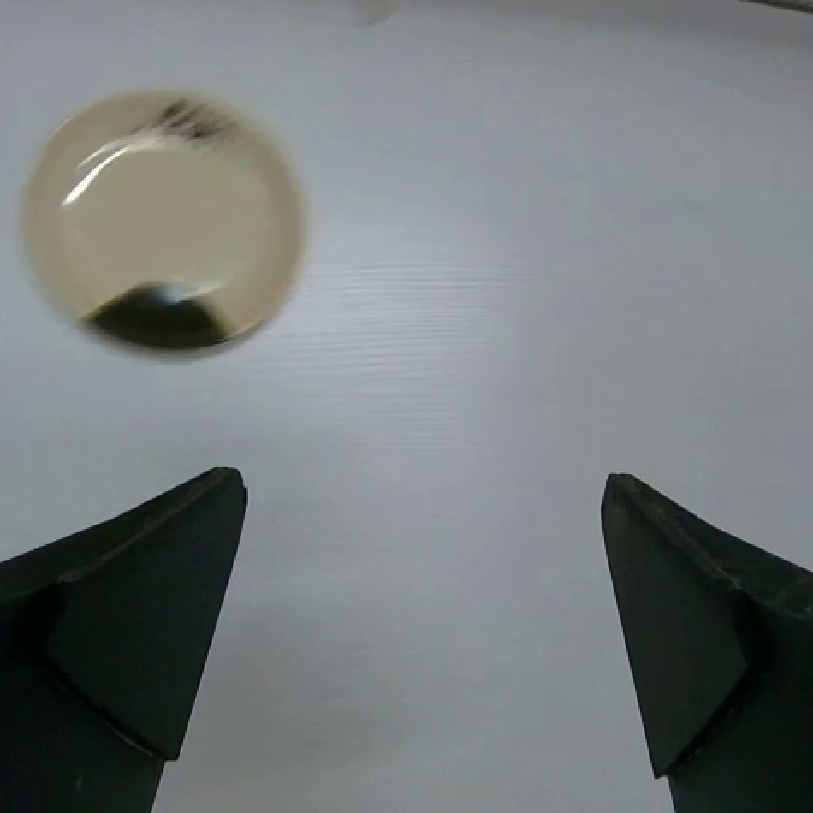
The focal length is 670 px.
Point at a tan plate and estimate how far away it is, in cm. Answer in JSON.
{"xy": [166, 213], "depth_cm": 37.8}
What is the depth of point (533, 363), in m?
0.44
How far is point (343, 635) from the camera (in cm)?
40.5
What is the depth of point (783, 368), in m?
0.51
